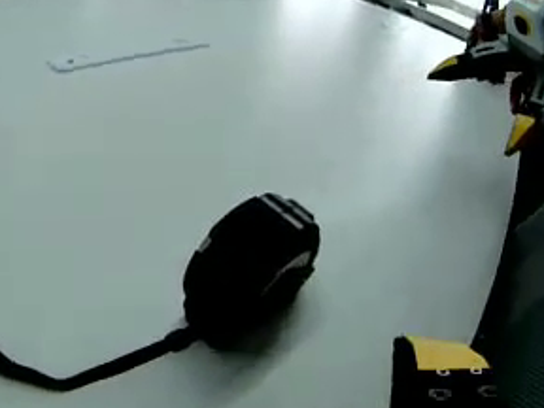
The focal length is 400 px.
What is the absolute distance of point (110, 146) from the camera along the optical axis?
14.64 inches

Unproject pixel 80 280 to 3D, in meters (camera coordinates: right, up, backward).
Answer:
(-0.127, -0.056, -0.248)

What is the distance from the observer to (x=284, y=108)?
1.723 feet

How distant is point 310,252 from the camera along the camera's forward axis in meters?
0.24

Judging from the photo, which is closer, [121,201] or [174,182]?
[121,201]

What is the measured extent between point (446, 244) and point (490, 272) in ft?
0.19

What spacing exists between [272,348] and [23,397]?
0.15 metres

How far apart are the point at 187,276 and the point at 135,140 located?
21.3 centimetres

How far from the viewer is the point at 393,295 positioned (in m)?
0.31

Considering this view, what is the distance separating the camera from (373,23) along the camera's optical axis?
3.904 ft

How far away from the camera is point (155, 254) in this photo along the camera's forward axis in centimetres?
28.6

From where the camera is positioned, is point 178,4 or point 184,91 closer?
point 184,91

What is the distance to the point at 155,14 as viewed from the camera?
0.78 meters

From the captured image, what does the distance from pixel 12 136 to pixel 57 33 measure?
0.36 metres

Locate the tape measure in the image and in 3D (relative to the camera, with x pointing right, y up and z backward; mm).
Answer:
(252, 261), at (-10, -30, -211)

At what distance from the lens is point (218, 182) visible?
370 mm

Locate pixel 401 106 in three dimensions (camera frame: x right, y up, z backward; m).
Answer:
(0.223, 0.153, -0.639)

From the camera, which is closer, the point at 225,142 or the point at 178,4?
the point at 225,142
